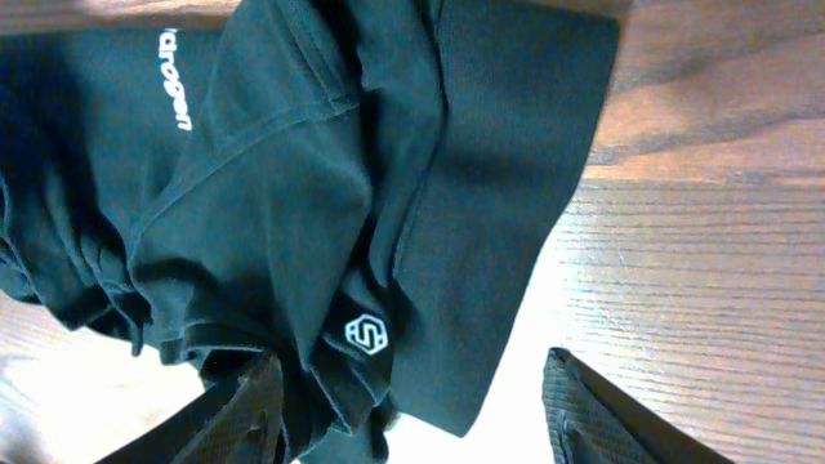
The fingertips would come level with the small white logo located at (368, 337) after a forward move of 7.2 cm.
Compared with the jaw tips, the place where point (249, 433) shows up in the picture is lower.
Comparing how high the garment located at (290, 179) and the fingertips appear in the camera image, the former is higher.
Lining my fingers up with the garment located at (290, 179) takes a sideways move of 5.3 cm left.
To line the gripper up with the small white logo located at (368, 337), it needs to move 1.8 cm left.
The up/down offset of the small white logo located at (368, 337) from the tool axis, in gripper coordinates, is 4.5 cm down.
